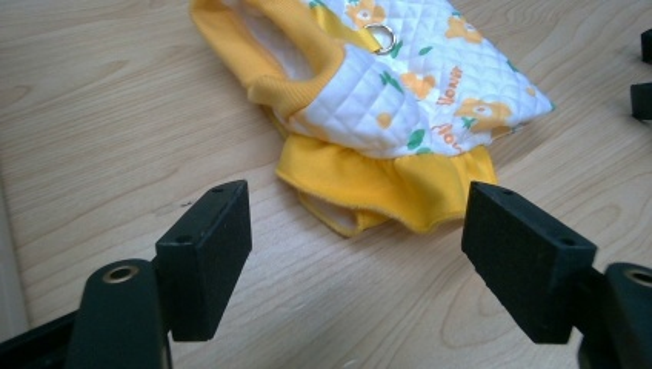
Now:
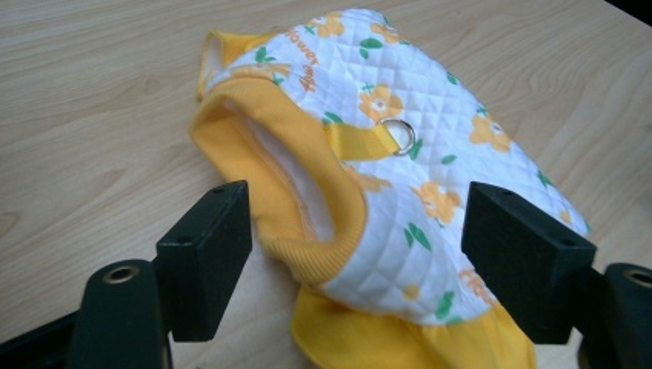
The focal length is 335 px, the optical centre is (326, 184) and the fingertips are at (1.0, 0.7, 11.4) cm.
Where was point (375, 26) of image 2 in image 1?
out of view
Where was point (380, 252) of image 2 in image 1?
[356, 82]
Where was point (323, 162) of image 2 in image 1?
[308, 28]
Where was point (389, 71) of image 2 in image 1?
out of view
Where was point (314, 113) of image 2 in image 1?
out of view
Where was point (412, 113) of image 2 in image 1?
[394, 20]
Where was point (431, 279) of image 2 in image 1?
[402, 113]
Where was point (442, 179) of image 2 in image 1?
[419, 67]
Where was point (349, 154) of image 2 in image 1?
[334, 33]
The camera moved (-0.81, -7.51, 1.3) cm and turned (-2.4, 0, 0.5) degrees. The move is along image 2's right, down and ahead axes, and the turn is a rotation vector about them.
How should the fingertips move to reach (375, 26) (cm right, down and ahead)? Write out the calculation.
Match in image 1: out of view, so can't triangulate
Depth by eye ≈ 21.2 cm
Right of the camera = (x - centre x) × depth / focal length = (375 - 326) × 21.2 / 335 = 3.1 cm
Down from the camera = (y - centre y) × depth / focal length = (26 - 184) × 21.2 / 335 = -10.0 cm
From the fingertips = (right, down, depth) - fingertips = (3.1, -10.0, 21.2) - (1.0, 0.7, 11.4) = (2.1, -10.7, 9.8) cm
Is that point where the fingertips would close? no
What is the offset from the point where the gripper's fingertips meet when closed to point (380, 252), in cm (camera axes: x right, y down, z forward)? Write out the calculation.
Match in image 1: (356, 82)
Lens distortion: small
Corrected for the turn = (356, 82) rotated by (2.4, 0, -0.5) degrees = (355, 66)
Parallax in y = 66 - 252 = -186 px
Pixels from centre = 66 - 184 = -118 px
Depth = (focal length × move down - pixels from centre × move ahead) / parallax = (335 × (-7.51) - (-118) × 1.3) / (-186) = (-2515.85 - (-153.4)) / (-186) = -2362.45 / (-186) = 12.7 cm
Right of the camera = (x - centre x) × depth / focal length = (380 - 326) × 12.7 / 335 = 2.0 cm
Down from the camera = (y - centre y) × depth / focal length = (252 - 184) × 12.7 / 335 = 2.6 cm
From the fingertips = (right, down, depth) - fingertips = (2.0, 2.6, 12.7) - (1.0, 0.7, 11.4) = (1.0, 1.9, 1.3) cm
Is that point where the fingertips would close? no
